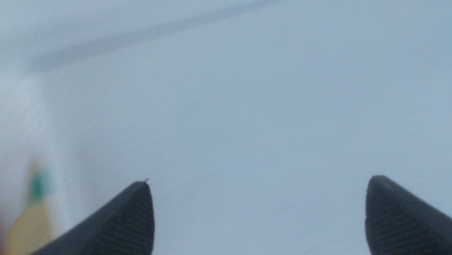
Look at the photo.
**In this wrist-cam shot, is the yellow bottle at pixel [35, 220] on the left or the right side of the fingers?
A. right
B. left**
B.

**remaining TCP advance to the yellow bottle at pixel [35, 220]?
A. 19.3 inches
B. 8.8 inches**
B.

